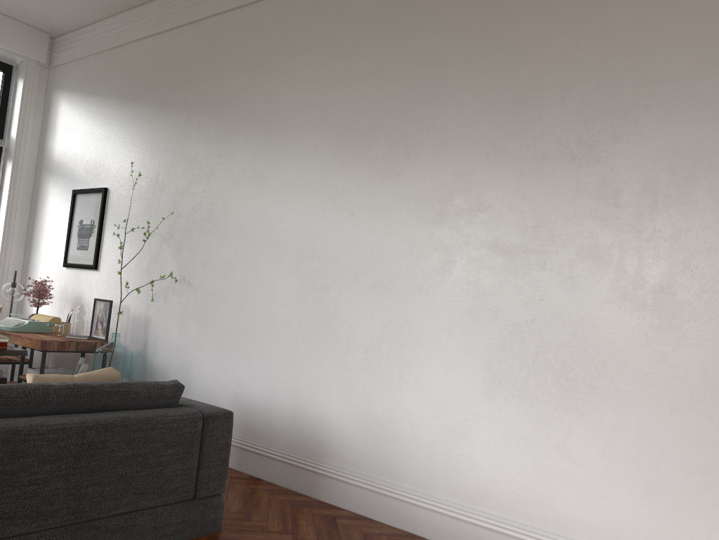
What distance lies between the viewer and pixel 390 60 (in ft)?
13.6

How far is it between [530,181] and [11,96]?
250 inches

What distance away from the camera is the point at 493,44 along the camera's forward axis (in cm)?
368

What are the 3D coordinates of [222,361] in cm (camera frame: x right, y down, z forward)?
(-106, 61, 484)

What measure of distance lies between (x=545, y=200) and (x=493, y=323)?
726 mm

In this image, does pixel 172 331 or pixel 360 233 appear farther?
pixel 172 331

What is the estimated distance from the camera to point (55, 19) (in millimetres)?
6628

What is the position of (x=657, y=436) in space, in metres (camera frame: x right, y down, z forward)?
(1.40, 0.72, 2.93)

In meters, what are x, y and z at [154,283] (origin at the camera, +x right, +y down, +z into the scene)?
(-1.82, 0.00, 5.51)

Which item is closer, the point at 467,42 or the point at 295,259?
the point at 467,42

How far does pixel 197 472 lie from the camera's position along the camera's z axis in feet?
10.6

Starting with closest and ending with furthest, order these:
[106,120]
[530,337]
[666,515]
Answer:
[666,515]
[530,337]
[106,120]

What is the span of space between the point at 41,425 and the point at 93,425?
224 millimetres

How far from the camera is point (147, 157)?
19.0ft

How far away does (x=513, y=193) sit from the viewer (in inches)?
138

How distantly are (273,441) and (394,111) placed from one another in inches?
95.6

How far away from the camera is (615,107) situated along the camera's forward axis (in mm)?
3208

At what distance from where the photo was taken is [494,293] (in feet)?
11.5

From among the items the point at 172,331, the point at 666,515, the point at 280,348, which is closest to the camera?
the point at 666,515

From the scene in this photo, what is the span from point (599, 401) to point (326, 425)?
1798 millimetres

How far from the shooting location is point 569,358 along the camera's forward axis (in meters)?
3.22

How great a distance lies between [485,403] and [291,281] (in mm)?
1712

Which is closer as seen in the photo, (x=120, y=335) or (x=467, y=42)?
(x=467, y=42)
